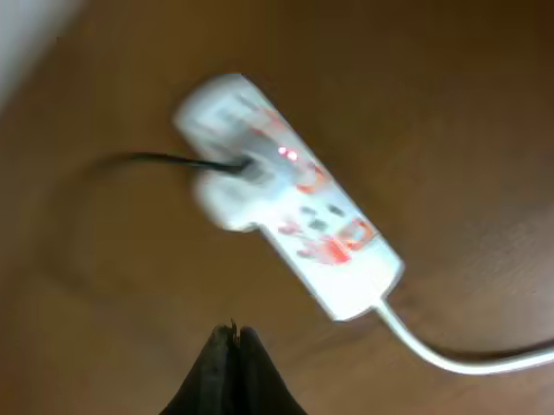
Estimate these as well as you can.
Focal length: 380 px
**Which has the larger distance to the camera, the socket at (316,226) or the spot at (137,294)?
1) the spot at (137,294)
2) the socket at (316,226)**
1) the spot at (137,294)

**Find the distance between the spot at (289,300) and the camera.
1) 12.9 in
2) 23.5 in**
1) 12.9 in

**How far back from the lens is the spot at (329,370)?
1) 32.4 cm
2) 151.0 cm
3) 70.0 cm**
1) 32.4 cm

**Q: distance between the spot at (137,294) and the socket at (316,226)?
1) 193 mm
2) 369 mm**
1) 193 mm

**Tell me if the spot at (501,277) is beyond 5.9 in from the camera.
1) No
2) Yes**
2) Yes

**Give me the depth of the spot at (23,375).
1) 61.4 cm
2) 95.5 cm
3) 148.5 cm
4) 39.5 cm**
4) 39.5 cm

